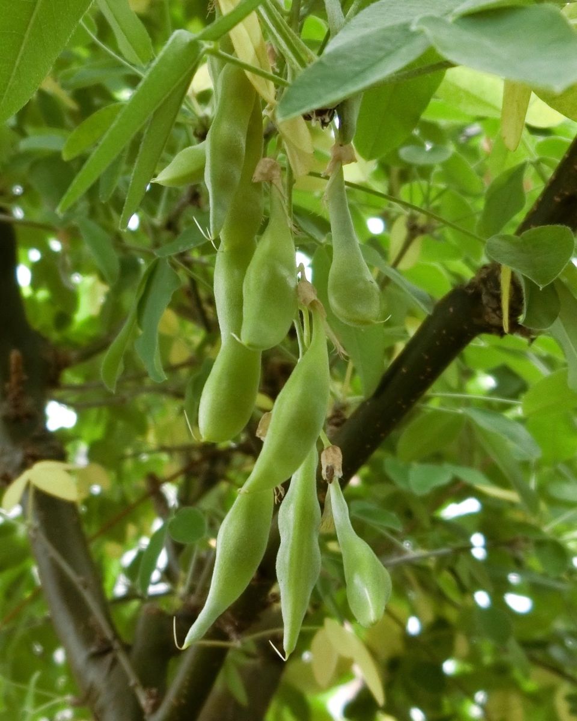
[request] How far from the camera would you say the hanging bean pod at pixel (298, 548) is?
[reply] 9.4 inches
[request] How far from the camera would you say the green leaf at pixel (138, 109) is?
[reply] 8.2 inches
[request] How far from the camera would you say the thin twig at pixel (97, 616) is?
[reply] 16.7 inches
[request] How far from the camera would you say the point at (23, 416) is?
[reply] 18.6 inches
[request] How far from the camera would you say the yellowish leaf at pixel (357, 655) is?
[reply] 14.2 inches
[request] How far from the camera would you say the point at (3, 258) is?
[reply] 20.0 inches
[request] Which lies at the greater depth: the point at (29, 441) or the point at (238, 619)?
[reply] The point at (29, 441)
